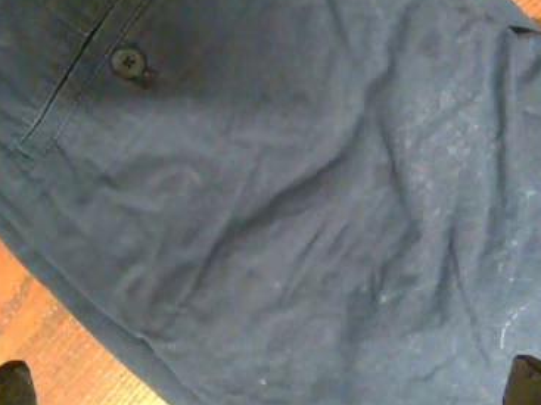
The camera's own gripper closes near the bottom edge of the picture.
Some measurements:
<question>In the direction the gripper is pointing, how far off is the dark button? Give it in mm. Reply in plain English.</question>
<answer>Looks like 174 mm.</answer>
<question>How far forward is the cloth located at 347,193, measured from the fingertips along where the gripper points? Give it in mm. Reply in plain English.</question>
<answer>Looks like 160 mm.</answer>
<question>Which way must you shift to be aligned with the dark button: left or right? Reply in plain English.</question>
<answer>Pretty sure it's left.</answer>
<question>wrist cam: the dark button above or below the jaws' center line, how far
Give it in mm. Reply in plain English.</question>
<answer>Shift 48 mm up to line up.</answer>
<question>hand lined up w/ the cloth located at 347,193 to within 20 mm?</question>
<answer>no</answer>
